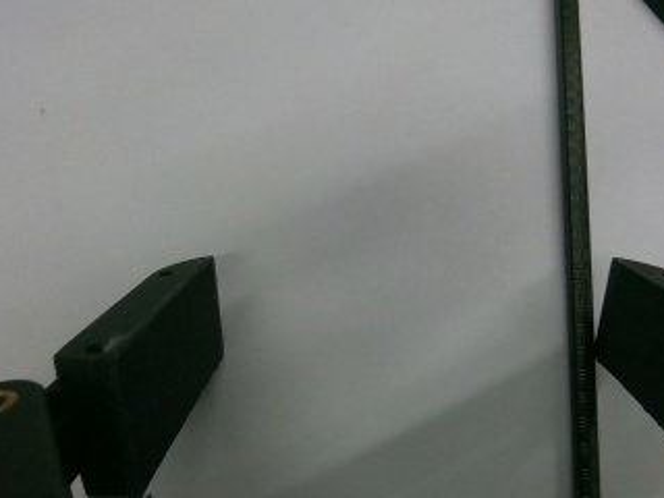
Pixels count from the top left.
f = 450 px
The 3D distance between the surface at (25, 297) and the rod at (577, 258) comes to 134 mm.
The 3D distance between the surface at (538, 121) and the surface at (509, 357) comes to 64 mm.
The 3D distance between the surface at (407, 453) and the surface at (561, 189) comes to 76 mm.
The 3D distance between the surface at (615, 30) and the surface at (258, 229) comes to 118 mm.
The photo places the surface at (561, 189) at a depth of 112 mm.
